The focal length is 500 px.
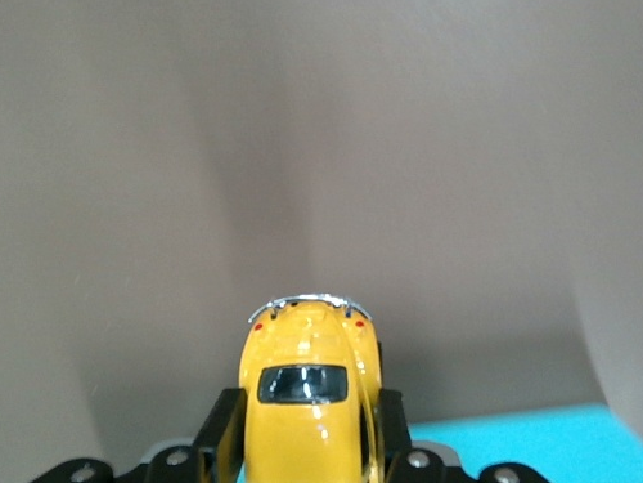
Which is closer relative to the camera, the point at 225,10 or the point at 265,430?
the point at 265,430

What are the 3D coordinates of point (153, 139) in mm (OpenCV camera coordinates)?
(-104, -63, 312)

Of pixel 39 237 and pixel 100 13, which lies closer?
pixel 100 13

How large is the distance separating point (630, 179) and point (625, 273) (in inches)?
2.19

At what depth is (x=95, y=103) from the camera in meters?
0.314

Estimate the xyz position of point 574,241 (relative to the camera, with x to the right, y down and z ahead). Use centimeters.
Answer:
(15.0, 0.0, 28.6)

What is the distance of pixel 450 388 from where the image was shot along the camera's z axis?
313 millimetres

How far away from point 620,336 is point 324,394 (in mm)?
232

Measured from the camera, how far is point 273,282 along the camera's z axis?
0.318 meters

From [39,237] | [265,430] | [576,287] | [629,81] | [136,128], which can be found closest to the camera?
[265,430]

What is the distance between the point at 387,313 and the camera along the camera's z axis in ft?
1.017

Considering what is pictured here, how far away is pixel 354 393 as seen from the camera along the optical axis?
5.86 inches

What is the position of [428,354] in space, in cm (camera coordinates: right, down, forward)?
(6.8, 7.1, 31.1)

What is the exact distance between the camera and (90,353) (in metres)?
0.345

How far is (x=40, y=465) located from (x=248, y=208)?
0.811 ft

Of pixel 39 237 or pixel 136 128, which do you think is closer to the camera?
pixel 136 128

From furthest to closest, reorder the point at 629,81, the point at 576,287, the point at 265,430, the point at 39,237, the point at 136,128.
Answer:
1. the point at 39,237
2. the point at 136,128
3. the point at 576,287
4. the point at 629,81
5. the point at 265,430

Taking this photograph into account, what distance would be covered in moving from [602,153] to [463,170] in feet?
0.259

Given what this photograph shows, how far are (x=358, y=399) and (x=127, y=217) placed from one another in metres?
0.229

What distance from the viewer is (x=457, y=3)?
0.895 feet

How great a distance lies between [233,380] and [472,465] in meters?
0.160

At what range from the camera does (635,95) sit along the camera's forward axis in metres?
0.267

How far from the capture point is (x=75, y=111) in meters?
0.316
